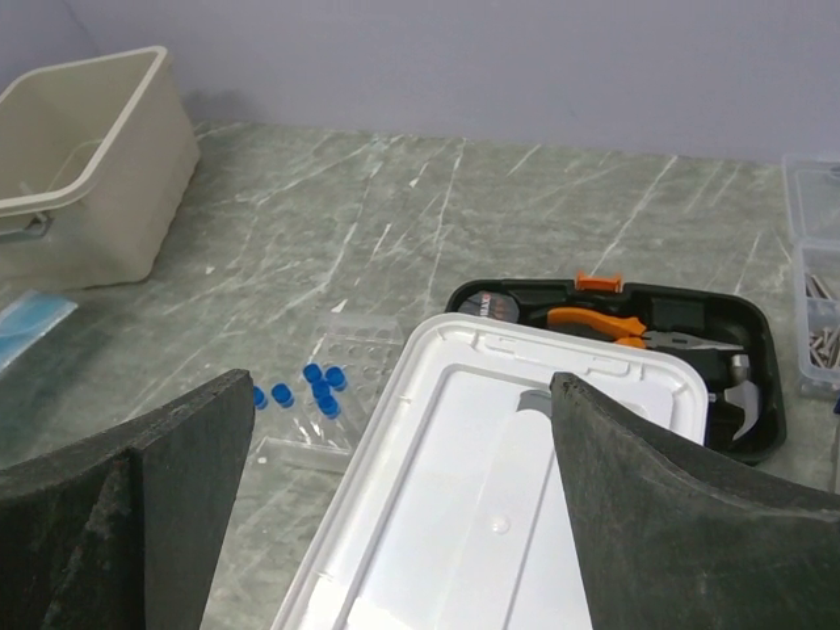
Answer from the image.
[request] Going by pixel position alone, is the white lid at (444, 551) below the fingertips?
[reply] yes
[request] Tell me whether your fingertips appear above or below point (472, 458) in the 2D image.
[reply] above
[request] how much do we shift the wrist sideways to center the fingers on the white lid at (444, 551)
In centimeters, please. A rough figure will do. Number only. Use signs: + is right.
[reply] 2
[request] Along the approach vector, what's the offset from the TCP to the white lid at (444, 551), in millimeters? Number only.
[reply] 36
